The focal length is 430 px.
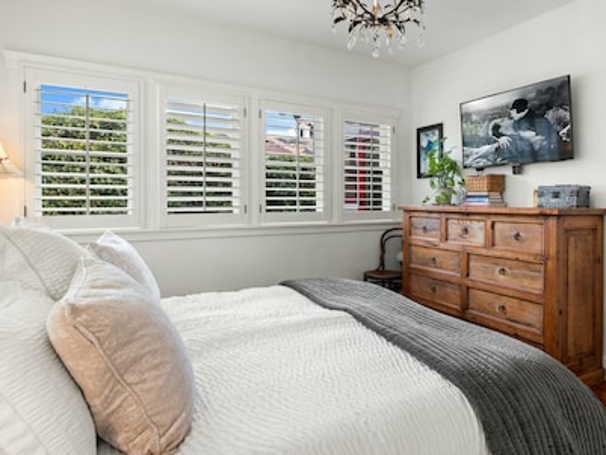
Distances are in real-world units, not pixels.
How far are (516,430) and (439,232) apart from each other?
2.37 m

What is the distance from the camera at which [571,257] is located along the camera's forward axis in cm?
253

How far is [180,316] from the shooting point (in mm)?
2115

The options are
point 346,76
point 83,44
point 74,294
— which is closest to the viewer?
point 74,294

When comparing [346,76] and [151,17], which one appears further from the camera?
[346,76]

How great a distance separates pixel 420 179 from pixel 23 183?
333 centimetres

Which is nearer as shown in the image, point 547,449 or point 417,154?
point 547,449

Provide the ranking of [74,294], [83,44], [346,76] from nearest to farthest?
[74,294], [83,44], [346,76]

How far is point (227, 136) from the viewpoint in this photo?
3706 mm

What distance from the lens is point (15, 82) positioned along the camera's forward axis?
10.4ft

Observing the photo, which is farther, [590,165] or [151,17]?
[151,17]

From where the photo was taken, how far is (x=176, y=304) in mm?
2313

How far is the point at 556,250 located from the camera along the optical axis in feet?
8.02

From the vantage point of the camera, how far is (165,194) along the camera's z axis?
3.54m

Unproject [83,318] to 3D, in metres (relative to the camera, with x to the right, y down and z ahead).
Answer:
(-0.47, 0.20, 1.04)

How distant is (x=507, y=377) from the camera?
4.14 feet

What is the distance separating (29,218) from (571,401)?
336cm

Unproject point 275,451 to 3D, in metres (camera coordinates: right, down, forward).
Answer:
(-0.05, 0.50, 1.00)

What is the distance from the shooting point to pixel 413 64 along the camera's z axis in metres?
4.37

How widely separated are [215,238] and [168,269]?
0.43m

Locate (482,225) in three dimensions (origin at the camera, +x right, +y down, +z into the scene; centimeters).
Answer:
(131, -1, 297)

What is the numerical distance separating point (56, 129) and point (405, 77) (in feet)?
10.4

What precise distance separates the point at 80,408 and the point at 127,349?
0.14 meters
